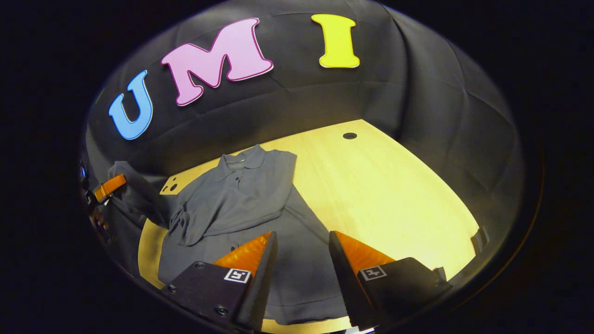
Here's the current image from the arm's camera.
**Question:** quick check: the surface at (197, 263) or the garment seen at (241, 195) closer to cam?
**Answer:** surface at (197, 263)

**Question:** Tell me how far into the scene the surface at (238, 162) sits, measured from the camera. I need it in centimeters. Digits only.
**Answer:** 53.8

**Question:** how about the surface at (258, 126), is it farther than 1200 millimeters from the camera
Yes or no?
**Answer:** No

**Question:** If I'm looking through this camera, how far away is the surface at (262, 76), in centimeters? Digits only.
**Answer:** 37.9

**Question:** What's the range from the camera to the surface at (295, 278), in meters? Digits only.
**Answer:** 0.187

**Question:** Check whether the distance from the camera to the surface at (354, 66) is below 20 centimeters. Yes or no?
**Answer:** No

